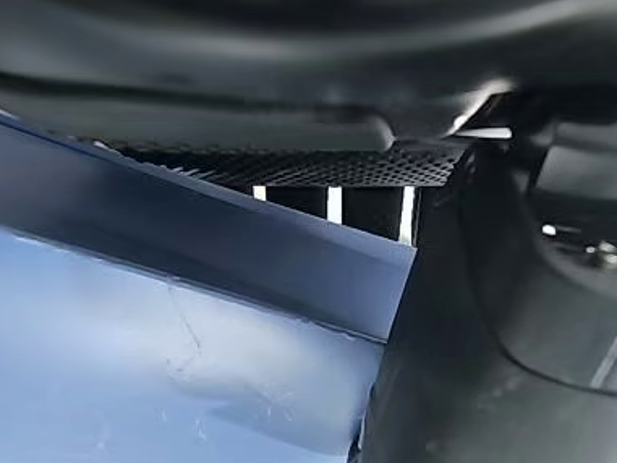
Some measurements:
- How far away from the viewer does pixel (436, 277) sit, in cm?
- About 7.0 cm.
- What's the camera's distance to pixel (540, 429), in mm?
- About 60 mm.
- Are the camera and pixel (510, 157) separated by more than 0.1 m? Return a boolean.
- False
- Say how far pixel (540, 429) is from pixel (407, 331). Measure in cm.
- About 2.4 cm.
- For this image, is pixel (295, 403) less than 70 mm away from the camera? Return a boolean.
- False
